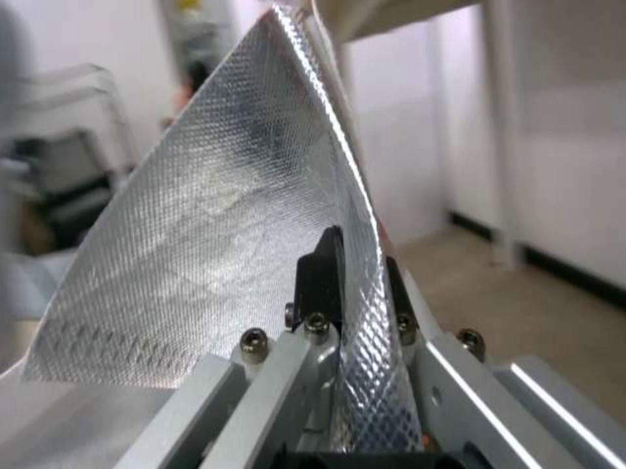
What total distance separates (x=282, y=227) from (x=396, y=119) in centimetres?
129.1

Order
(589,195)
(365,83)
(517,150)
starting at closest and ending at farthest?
(589,195), (517,150), (365,83)

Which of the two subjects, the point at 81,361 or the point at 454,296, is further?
the point at 454,296

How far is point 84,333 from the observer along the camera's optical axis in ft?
0.480

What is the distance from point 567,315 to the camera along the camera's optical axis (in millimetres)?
840

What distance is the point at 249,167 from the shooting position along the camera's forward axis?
16.5 centimetres

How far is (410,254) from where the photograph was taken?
4.492ft

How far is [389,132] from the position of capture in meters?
1.364

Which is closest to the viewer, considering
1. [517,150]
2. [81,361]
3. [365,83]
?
[81,361]

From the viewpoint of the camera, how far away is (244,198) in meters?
0.169

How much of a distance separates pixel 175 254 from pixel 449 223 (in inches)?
59.69

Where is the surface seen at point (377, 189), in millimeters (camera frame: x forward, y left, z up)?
(1412, -278, 155)

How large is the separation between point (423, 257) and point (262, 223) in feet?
4.031

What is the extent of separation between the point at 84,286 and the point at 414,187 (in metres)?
1.419

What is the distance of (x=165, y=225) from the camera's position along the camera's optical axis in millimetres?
156

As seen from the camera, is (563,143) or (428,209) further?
(428,209)

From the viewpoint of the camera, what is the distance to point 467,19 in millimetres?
1106

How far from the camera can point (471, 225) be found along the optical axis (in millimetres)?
1355

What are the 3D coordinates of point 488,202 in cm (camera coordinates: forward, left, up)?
(122.2, -67.0, 9.9)

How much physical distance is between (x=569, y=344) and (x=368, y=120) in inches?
35.33

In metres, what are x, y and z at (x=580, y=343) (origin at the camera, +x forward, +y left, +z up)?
(0.757, -0.637, -0.193)

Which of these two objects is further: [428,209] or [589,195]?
[428,209]

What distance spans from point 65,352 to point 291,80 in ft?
0.459
